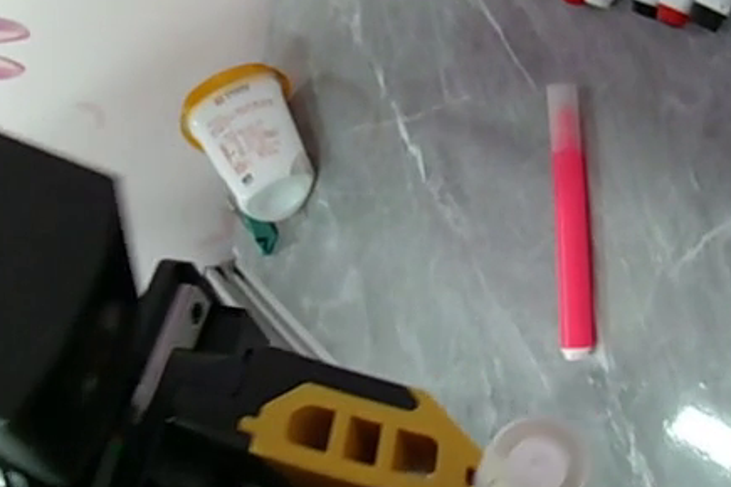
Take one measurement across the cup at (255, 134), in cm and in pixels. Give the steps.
True size ~ 12.7 cm
Opposite edges: (213, 76), (305, 202)
Size in the image = sqrt((305 - 213)**2 + (202 - 76)**2) = 156 px
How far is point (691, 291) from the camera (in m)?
0.293
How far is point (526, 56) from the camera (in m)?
0.379
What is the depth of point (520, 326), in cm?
37.5
